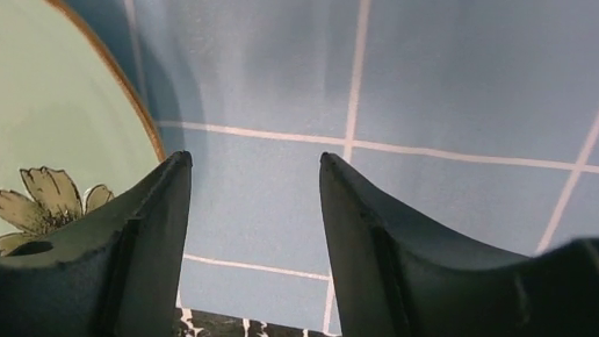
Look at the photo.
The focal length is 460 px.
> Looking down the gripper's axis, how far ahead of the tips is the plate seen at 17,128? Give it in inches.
~1.7 in
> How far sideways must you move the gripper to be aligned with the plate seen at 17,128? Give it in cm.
left: 10.8 cm
